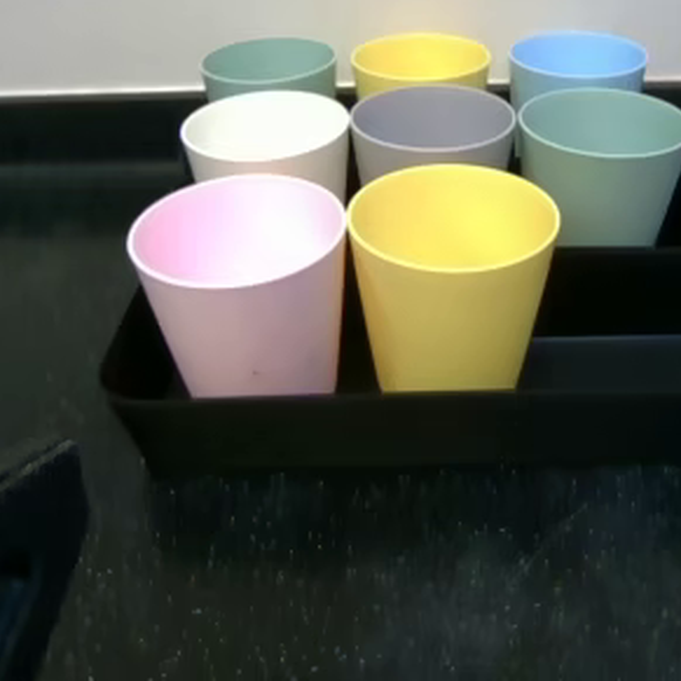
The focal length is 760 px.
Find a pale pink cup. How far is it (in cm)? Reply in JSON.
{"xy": [237, 239], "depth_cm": 30.0}
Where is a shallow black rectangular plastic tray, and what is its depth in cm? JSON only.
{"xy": [672, 361], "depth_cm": 33.6}
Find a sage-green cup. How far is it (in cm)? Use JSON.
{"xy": [604, 134], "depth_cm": 36.7}
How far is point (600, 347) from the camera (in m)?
0.343
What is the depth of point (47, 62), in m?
0.482
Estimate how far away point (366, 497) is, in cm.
28.4
